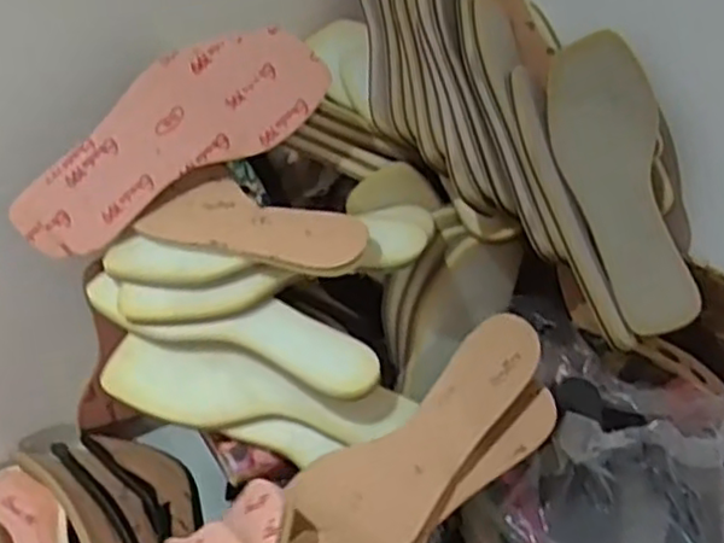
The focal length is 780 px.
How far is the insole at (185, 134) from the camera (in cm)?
59.7
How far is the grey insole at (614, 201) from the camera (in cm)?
57.4
